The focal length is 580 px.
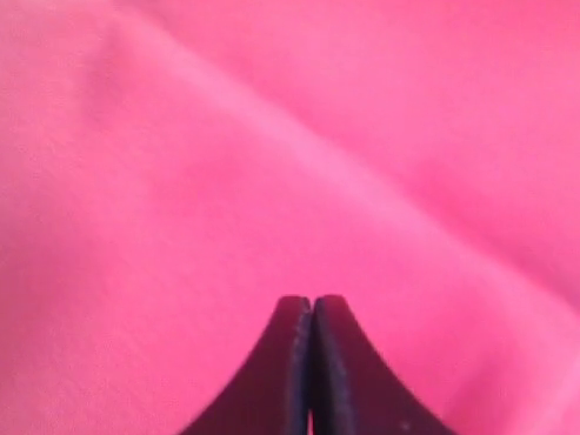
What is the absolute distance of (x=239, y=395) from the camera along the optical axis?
0.082 metres

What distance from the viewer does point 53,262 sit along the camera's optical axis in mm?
162

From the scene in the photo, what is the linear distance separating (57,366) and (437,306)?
0.113 m

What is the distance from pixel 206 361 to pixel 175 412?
0.017 metres

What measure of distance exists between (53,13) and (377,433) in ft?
0.467

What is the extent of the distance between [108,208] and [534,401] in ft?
0.491

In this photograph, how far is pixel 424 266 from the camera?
0.599 feet

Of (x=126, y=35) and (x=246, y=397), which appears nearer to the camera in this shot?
(x=246, y=397)

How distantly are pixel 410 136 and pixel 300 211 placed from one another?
42 mm

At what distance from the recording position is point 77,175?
158 mm

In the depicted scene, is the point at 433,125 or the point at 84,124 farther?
the point at 433,125

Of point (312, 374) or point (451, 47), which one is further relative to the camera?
point (451, 47)

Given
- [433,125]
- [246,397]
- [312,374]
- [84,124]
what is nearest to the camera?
[246,397]

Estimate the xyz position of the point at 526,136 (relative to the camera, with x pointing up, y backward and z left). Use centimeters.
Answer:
(2.6, -18.5, -7.7)

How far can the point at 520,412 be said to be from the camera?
19.6 centimetres

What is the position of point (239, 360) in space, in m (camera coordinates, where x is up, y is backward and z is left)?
(-0.042, -0.175, 0.015)

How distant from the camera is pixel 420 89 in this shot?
179mm

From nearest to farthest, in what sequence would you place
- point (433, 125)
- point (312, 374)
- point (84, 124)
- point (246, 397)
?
point (246, 397), point (312, 374), point (84, 124), point (433, 125)

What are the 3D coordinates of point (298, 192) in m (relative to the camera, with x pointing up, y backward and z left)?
(0.008, -0.173, -0.002)

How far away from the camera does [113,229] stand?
16.2cm

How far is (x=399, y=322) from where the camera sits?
182 millimetres

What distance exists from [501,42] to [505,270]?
0.241 ft

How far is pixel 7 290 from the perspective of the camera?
162 millimetres
